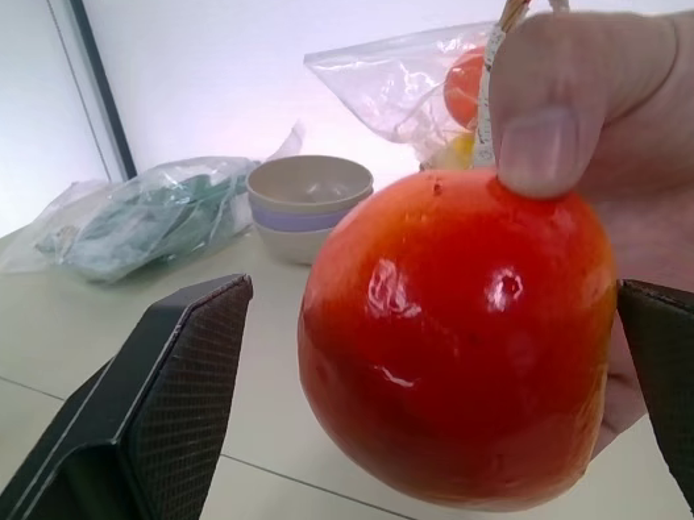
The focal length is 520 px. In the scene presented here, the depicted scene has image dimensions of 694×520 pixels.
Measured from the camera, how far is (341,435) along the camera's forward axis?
0.099 metres

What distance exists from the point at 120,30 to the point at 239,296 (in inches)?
36.40

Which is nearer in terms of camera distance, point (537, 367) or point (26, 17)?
point (537, 367)

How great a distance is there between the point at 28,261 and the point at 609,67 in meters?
0.689

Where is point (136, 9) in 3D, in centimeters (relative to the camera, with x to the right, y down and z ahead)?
(-33.5, -39.8, 83.1)

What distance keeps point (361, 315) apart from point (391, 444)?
23 millimetres

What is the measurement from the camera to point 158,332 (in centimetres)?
7.5

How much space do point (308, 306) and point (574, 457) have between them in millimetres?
59

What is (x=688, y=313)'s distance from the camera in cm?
7.8

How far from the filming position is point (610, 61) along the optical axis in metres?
0.092

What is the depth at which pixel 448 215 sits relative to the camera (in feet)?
0.292

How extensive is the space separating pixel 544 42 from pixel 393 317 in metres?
0.055

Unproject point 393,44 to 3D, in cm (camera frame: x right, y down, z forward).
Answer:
(3.6, -17.0, 41.1)

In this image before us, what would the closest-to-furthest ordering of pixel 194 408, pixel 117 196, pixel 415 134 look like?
pixel 194 408
pixel 415 134
pixel 117 196

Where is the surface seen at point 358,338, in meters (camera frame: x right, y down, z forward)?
(0.002, 0.013, 0.089)

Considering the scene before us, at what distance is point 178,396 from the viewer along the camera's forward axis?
2.78 inches

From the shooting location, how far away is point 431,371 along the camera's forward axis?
0.084 meters

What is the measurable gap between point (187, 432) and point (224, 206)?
0.532 meters

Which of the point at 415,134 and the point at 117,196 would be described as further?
the point at 117,196

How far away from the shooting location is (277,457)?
0.343m

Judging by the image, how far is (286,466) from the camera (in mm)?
336

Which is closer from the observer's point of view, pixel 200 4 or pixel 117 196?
pixel 117 196

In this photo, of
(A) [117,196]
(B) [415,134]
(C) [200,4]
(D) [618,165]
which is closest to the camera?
(D) [618,165]
